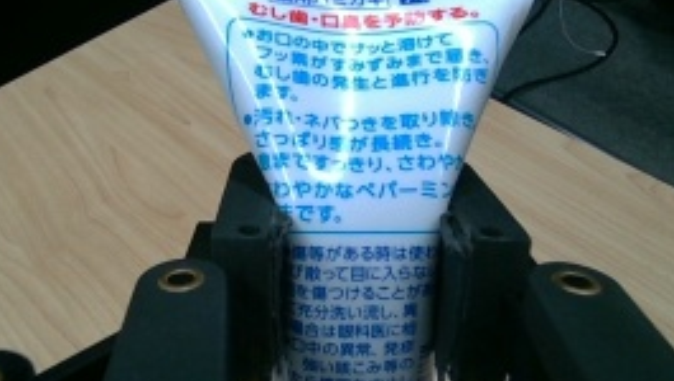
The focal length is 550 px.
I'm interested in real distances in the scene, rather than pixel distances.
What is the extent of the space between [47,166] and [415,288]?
40.1cm

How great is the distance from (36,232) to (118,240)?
61 mm

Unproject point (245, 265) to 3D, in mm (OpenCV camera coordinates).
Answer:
(-13, 10, 77)

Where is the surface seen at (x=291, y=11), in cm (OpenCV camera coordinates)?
(-0.7, -2.8, 8.6)

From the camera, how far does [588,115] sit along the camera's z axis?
137.7cm

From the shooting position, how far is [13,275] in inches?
13.63

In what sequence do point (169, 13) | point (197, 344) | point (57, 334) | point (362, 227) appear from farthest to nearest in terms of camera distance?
point (169, 13), point (57, 334), point (362, 227), point (197, 344)

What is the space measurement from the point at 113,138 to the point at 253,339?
39.0 cm

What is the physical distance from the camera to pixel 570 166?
38.9 centimetres

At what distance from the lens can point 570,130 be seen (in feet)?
4.417

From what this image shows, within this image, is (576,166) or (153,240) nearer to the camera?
(153,240)

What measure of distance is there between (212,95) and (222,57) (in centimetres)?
38.7

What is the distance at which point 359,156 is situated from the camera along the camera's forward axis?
0.279ft

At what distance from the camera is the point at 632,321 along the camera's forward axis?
0.222 feet

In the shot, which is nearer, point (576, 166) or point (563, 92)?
point (576, 166)

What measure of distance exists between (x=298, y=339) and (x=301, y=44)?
1.81 inches

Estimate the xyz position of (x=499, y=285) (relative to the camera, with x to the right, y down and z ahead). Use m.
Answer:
(0.023, 0.013, 0.079)

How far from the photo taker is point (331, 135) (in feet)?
0.280

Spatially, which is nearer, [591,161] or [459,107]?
[459,107]

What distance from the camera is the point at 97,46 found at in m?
0.514

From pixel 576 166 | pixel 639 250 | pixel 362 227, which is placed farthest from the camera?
pixel 576 166

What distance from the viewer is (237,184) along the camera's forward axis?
0.092 meters

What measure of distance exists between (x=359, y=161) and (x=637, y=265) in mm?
307
